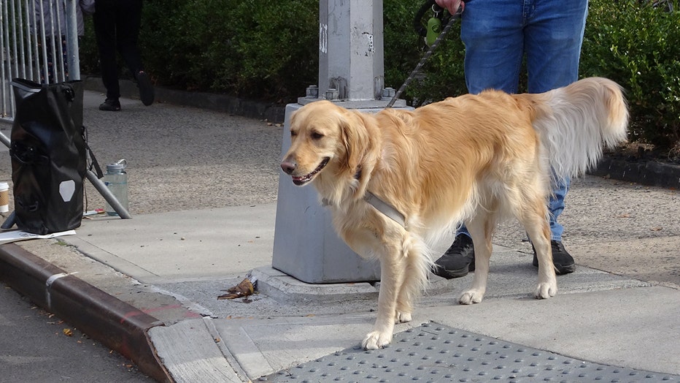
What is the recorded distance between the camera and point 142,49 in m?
14.2

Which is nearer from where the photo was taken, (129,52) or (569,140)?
(569,140)

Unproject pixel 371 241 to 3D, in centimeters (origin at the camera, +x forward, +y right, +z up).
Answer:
(401, 15, -23)

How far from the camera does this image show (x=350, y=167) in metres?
3.79

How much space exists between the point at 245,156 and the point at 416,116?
5.12 metres

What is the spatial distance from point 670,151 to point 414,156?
424 centimetres

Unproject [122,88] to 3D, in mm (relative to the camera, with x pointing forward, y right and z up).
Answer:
(14539, -3674, 1747)

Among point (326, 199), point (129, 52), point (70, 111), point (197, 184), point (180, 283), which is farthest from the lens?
point (129, 52)

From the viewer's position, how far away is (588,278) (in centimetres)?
479

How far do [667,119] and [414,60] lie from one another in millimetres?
3968

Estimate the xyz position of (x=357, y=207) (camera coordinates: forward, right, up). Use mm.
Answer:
(3926, 78, -75)

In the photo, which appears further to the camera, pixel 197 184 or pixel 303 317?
pixel 197 184

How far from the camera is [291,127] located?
381 centimetres

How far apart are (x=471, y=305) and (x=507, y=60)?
5.01 feet

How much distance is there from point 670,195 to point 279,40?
6033mm

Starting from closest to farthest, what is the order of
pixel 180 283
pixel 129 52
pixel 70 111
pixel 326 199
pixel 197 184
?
pixel 326 199, pixel 180 283, pixel 70 111, pixel 197 184, pixel 129 52

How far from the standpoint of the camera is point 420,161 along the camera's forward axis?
13.4 feet

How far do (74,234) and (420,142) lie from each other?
304 cm

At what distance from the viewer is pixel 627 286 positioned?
4.62m

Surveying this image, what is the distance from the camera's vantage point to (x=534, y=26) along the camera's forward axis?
16.3ft

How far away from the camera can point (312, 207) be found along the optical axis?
4551 mm

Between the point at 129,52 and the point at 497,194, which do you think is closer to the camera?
the point at 497,194

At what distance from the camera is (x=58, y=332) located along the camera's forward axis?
15.2 ft
